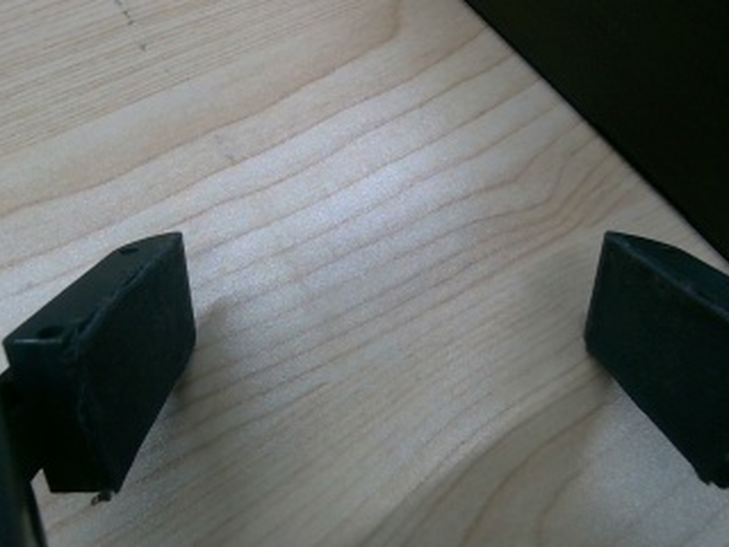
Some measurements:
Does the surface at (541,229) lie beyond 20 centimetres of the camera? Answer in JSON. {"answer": false}
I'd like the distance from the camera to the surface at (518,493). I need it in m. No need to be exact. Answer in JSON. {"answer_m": 0.10}
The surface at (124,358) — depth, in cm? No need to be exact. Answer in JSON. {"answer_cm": 7}
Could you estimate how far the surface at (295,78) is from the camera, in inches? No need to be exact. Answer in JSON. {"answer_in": 5}
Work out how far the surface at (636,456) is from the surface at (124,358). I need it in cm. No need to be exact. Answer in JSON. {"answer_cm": 10}
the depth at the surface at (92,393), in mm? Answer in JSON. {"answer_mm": 63}
